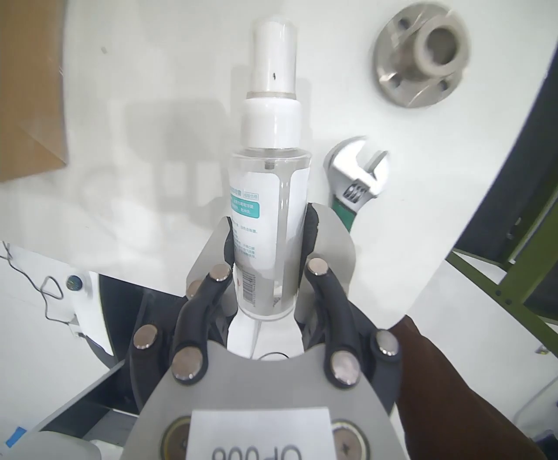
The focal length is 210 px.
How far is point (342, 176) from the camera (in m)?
0.145
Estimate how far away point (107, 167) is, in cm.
16.1
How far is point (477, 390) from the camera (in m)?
1.129
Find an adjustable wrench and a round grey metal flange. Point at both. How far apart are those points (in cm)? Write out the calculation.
Adjustable wrench: at (357, 173), depth ≈ 14.1 cm
Round grey metal flange: at (420, 60), depth ≈ 10.2 cm
Offset across the image ≈ 5.7 cm
Depth offset = 14.1 - 10.2 = 3.9 cm
Straight-line distance = sqrt(offset across the image^2 + depth offset^2) = sqrt(5.7^2 + 3.9^2) = 6.9 cm
